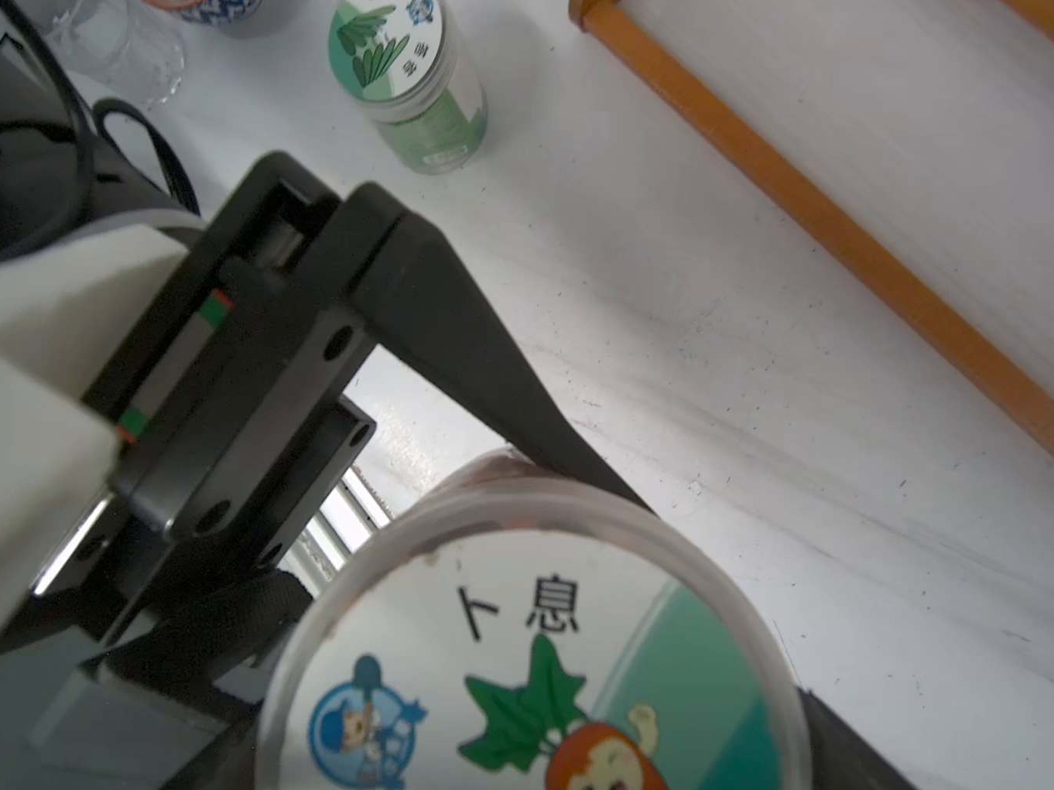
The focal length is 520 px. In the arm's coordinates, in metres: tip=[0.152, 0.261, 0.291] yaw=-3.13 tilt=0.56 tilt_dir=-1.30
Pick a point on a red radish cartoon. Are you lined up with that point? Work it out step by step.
Red radish cartoon: at (542, 711)
Where the gripper would land: (543, 723)
Gap right in the picture ~ 0.003 m
Gap up in the picture ~ 0.013 m
Picture right, in the arm's axes = (cos(yaw), sin(yaw)) = (cos(-3.13), sin(-3.13)) = (-1.000, -0.012)
Picture up, in the arm's axes = (-sin(yaw), cos(yaw)) = (0.012, -1.000)
Move = gap right * picture right + gap up * picture up = 0.003 * (-1.000, -0.012) + 0.013 * (0.012, -1.000) = (-0.003, -0.013) m
Target = tip + move = (0.152, 0.261) + (-0.003, -0.013) = (0.149, 0.248) m
Distance to move = sqrt((-0.003)**2 + (-0.013)**2) = 0.013 m
Lined up (within 0.02 m)? 0.013 < 0.02, so yes
